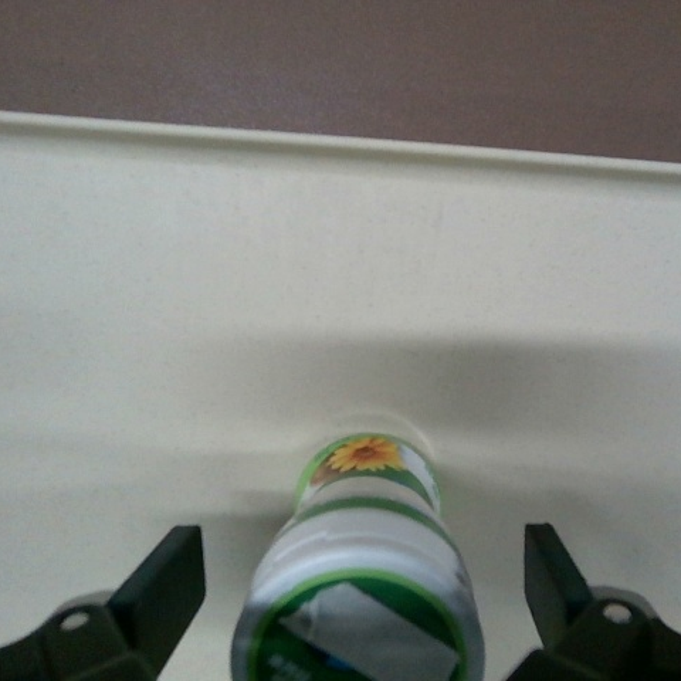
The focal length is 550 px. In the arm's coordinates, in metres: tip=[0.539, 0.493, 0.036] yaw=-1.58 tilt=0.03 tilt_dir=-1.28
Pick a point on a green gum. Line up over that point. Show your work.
Green gum: at (363, 568)
Spot straight below the gripper: (366, 529)
Error right in the image ≈ 0.002 m
Error up in the image ≈ 0.011 m, ignoring height (the point only appears below the landing spot because of the viewpoint)
Image right, in the arm's axes = (cos(yaw), sin(yaw)) = (cos(-1.58), sin(-1.58)) = (-0.009, -1.000)
Image up, in the arm's axes = (-sin(yaw), cos(yaw)) = (1.000, -0.009)
Move = error right × image right + error up × image up = 0.002 × (-0.009, -1.000) + 0.011 × (1.000, -0.009) = (0.011, -0.002) m
Goal = tip + move = (0.539, 0.493) + (0.011, -0.002) = (0.550, 0.491) m
Length of the move = √(0.011² + (-0.002)²) = 0.011 m
Lined up to begin with (within 0.02 m)? 0.011 < 0.02, so yes
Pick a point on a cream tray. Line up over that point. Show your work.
Cream tray: at (155, 284)
Spot straight below the gripper: (366, 529)
Error right in the image ≈ -0.071 m
Error up in the image ≈ 0.069 m
Image right, in the arm's axes = (cos(yaw), sin(yaw)) = (cos(-1.58), sin(-1.58)) = (-0.009, -1.000)
Image up, in the arm's axes = (-sin(yaw), cos(yaw)) = (1.000, -0.009)
Move = error right × image right + error up × image up = -0.071 × (-0.009, -1.000) + 0.069 × (1.000, -0.009) = (0.070, 0.070) m
Goal = tip + move = (0.539, 0.493) + (0.070, 0.070) = (0.609, 0.563) m
Length of the move = √(0.070² + 0.070²) = 0.099 m
Lined up to begin with (within 0.02 m)? 0.099 ≥ 0.02, so no
